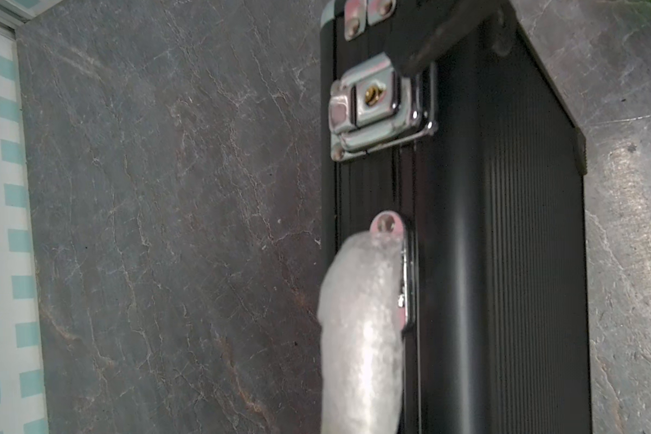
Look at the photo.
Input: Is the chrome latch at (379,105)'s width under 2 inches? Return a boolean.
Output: true
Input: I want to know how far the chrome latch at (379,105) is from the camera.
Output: 4.5 inches
